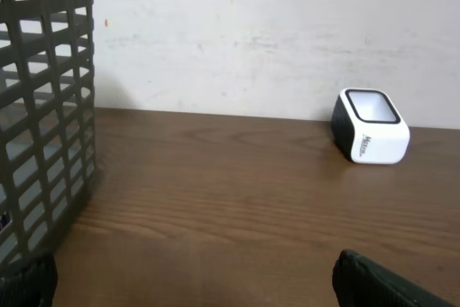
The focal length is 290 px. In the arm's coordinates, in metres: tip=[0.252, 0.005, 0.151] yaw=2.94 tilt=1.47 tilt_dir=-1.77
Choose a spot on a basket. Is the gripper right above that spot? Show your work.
Basket: pixel (27, 81)
Where the gripper would land: below the image
Offset right in the image ≈ -0.112 m
Offset up in the image ≈ 0.130 m
Image right, in the arm's axes = (cos(yaw), sin(yaw)) = (cos(2.94), sin(2.94)) = (-0.980, 0.200)
Image up, in the arm's axes = (-sin(yaw), cos(yaw)) = (-0.200, -0.980)
Move = offset right · image right + offset up · image up = -0.112 · (-0.980, 0.200) + 0.130 · (-0.200, -0.980) = (0.084, -0.150) m
New position = tip + move = (0.252, 0.005) + (0.084, -0.150) = (0.336, -0.145) m
Length of the move = √(0.084² + (-0.150)²) = 0.172 m
Lined up (within 0.02 m)? 0.172 ≥ 0.02, so no
